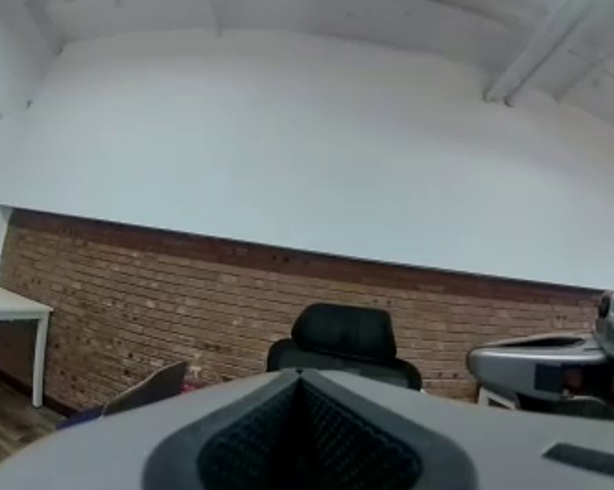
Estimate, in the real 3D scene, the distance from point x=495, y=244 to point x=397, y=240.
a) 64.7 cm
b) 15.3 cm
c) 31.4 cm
a) 64.7 cm
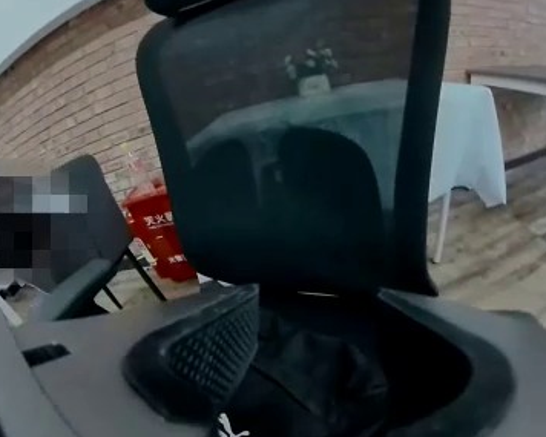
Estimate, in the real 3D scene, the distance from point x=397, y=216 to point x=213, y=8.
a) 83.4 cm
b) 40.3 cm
b) 40.3 cm
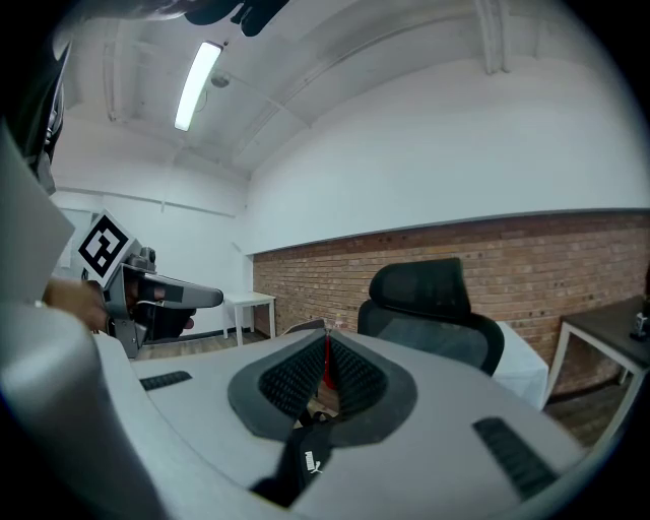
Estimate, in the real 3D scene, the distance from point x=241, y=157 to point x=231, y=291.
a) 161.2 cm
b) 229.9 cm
b) 229.9 cm
